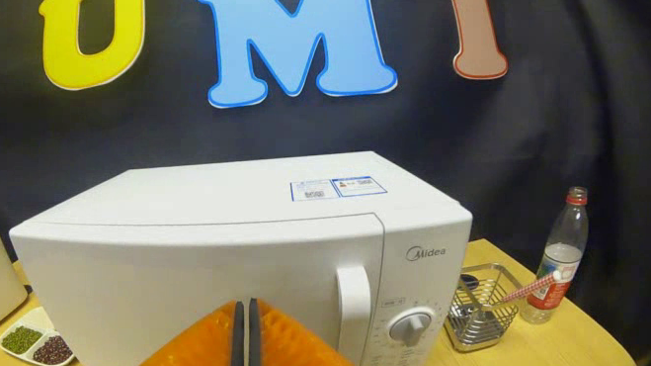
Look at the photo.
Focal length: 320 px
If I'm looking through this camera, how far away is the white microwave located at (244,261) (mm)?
202 mm
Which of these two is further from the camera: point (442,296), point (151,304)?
point (442,296)
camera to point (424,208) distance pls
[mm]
239 mm
